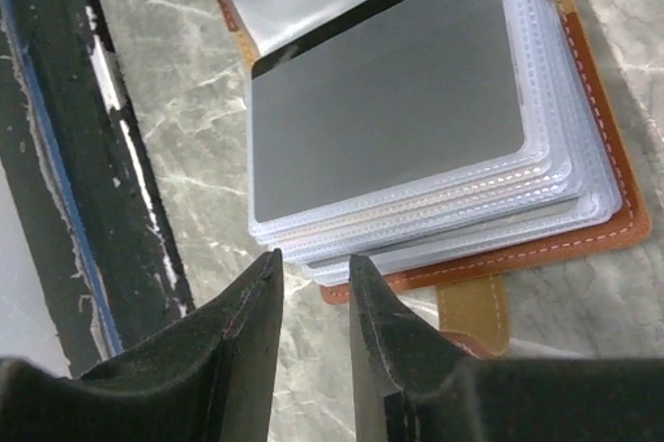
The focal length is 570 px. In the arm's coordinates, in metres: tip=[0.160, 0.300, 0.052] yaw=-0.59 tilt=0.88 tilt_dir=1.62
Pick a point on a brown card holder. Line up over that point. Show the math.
Brown card holder: at (626, 228)
Spot straight below the gripper: (331, 257)
Offset right in the image: about 0.068 m
Offset up in the image: about 0.013 m
Image right, in the arm's axes = (cos(yaw), sin(yaw)) = (cos(-0.59), sin(-0.59)) = (0.831, -0.556)
Image up, in the arm's axes = (-sin(yaw), cos(yaw)) = (0.556, 0.831)
Move = offset right * image right + offset up * image up = 0.068 * (0.831, -0.556) + 0.013 * (0.556, 0.831) = (0.064, -0.027) m
New position = tip + move = (0.160, 0.300) + (0.064, -0.027) = (0.224, 0.273) m
Length of the move = sqrt(0.064^2 + (-0.027)^2) = 0.069 m
Lined up before moving (within 0.02 m)? 0.069 >= 0.02, so no
